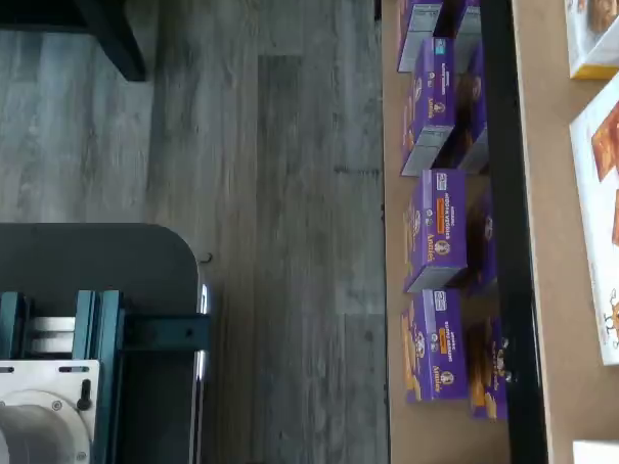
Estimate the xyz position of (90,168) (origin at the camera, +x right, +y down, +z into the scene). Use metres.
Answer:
(-0.392, -0.114, 1.117)

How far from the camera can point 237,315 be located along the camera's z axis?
1047 mm

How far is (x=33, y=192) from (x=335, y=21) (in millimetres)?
632

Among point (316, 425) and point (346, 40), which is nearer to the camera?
point (316, 425)

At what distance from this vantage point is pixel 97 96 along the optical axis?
45.24 inches

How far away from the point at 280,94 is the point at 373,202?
26.7 cm

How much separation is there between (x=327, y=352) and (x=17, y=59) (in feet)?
2.590

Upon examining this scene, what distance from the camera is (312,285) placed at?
105.6 centimetres

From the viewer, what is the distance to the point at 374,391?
101.1 cm

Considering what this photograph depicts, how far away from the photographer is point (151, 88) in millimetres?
1150

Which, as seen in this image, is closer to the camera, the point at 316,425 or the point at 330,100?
the point at 316,425

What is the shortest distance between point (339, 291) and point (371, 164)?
23.8 cm

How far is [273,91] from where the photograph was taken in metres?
1.142

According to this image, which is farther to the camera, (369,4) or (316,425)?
(369,4)

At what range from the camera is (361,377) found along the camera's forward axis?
1.017m

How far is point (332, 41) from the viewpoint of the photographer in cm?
116.0

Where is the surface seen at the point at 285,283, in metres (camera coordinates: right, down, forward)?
(-0.041, 0.089, 1.058)
